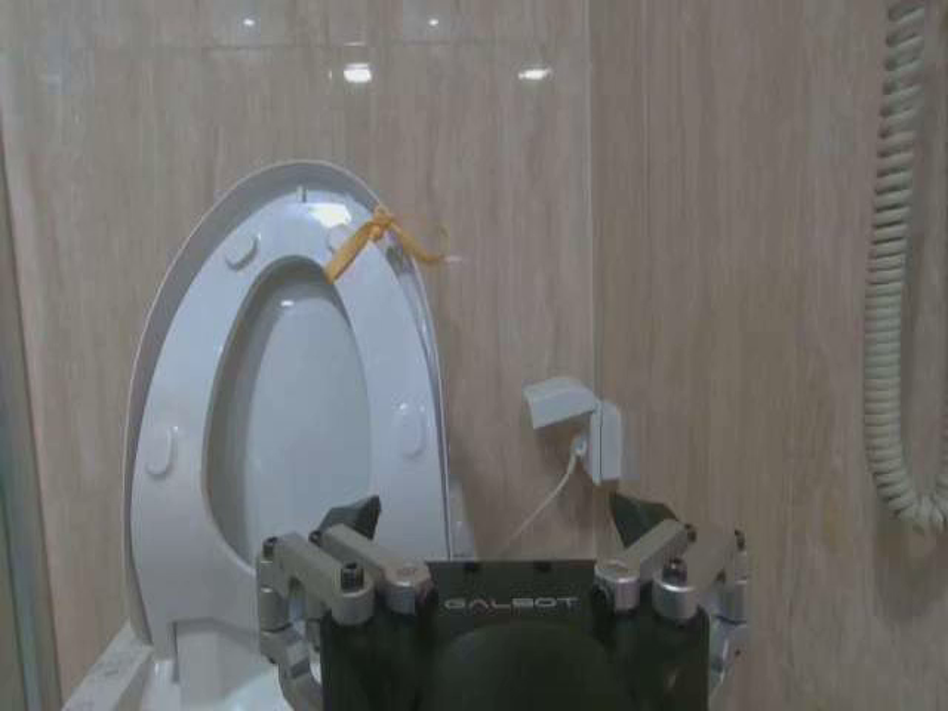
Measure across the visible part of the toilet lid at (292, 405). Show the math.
Physical size ≈ 35.9 cm
Endpoints: (130, 414), (440, 398)
Apparent size = √((440 − 130)² + (414 − 398)²) = 310 px
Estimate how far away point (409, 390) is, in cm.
58.5
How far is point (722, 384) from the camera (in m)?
0.509
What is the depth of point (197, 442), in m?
0.563
